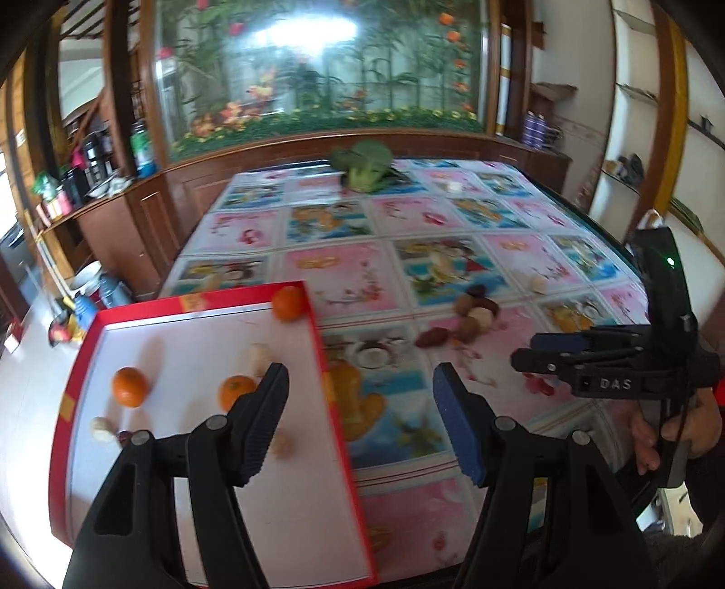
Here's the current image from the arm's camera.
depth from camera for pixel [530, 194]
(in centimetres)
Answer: Pixel [530, 194] sits about 55.4 cm away.
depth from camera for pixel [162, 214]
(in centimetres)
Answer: Pixel [162, 214] sits about 114.9 cm away.
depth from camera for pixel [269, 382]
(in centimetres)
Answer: Pixel [269, 382] sits about 9.7 cm away.
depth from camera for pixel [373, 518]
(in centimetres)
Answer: Pixel [373, 518] sits about 13.7 cm away.
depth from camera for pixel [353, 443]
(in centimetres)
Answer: Pixel [353, 443] sits about 18.1 cm away.
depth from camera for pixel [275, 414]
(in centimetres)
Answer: Pixel [275, 414] sits about 9.2 cm away.
